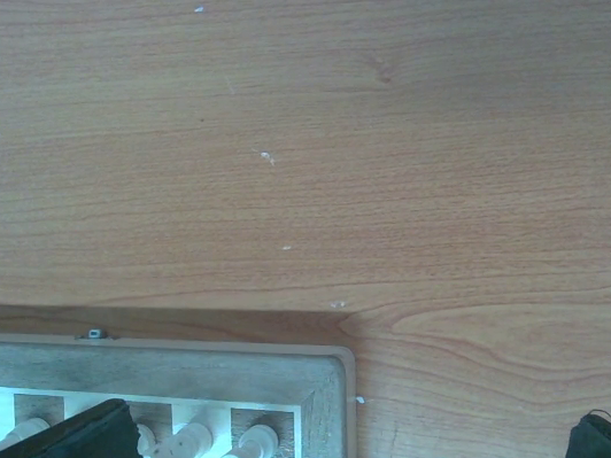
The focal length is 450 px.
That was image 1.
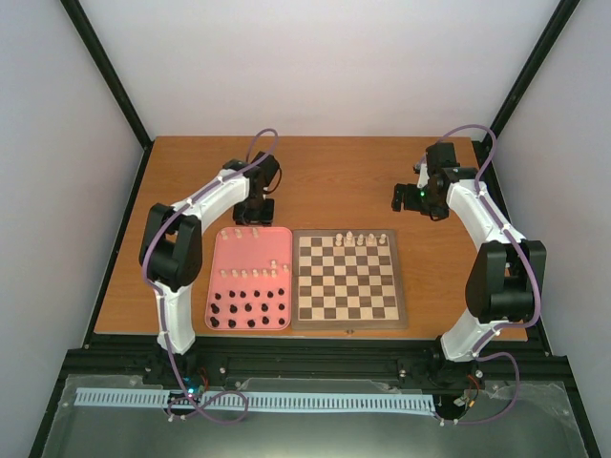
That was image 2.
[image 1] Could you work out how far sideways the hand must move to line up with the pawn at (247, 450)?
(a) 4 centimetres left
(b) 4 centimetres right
a
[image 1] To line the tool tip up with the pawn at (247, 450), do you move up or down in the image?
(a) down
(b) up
a
